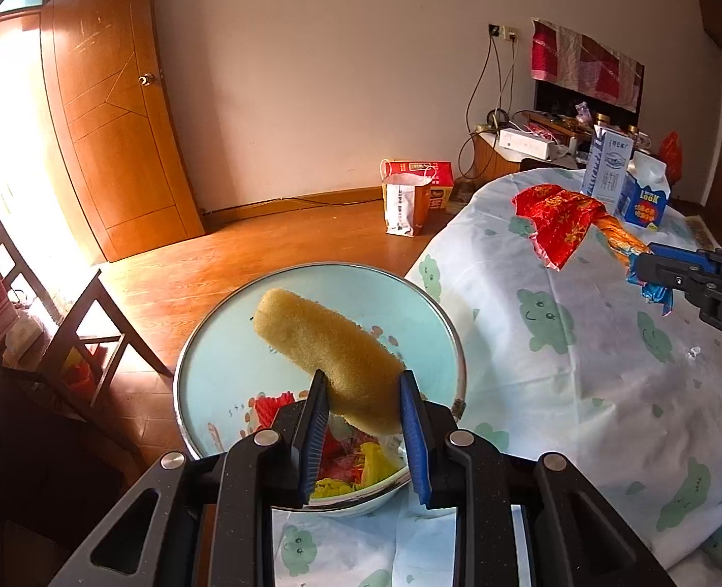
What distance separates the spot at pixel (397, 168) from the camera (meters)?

Around 1.48 m.

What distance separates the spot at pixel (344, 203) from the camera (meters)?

Around 1.74 m.

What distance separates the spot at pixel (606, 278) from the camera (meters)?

Around 0.25 m.

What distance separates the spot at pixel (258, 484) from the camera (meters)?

Around 0.06 m.

